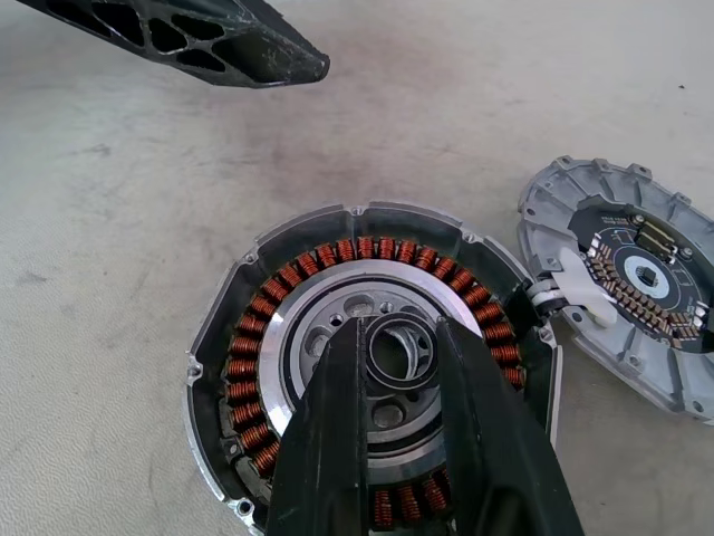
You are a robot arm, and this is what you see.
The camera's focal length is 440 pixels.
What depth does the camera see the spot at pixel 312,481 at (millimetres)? approx. 60 mm
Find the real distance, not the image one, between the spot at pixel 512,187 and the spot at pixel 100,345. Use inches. approx. 5.9 in
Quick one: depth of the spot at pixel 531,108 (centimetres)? approx. 19.0 cm
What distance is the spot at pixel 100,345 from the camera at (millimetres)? approx. 132 mm
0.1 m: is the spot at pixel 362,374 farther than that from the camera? no
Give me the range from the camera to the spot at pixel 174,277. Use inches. approx. 5.7 in
